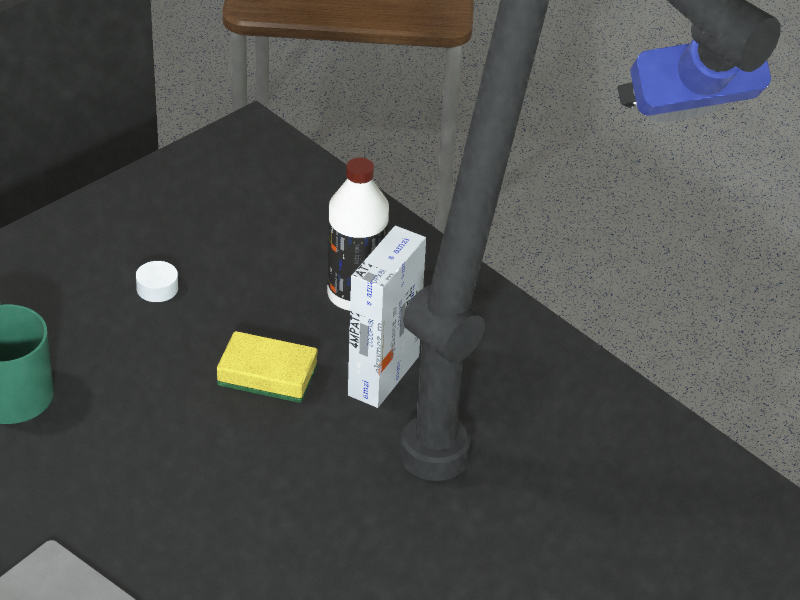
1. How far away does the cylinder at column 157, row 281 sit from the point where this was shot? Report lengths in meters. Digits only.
2.32
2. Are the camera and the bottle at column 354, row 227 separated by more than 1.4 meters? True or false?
true
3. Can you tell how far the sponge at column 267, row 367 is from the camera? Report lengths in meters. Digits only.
2.21
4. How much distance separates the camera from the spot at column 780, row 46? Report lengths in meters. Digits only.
4.34
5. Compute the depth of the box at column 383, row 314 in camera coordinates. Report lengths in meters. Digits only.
2.12
